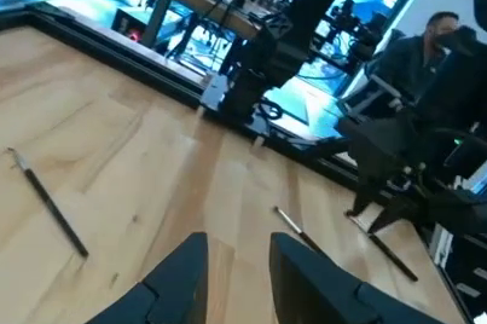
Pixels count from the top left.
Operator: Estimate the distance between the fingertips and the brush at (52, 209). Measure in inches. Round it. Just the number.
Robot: 10
